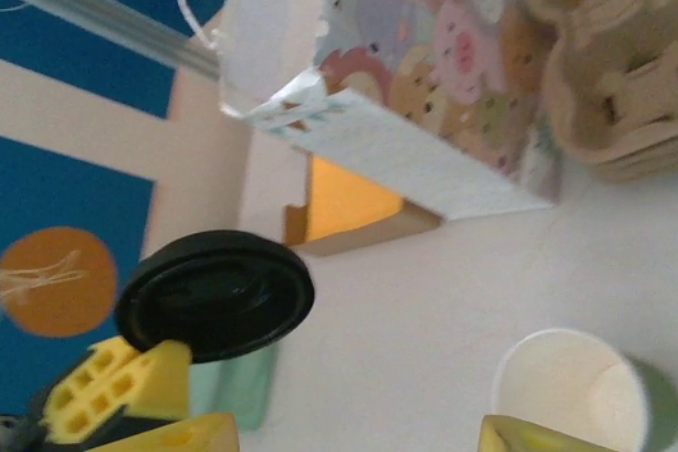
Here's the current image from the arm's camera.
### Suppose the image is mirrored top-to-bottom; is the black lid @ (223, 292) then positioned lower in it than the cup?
yes

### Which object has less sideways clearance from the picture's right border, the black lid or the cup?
the cup

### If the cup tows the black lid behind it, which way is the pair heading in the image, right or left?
right

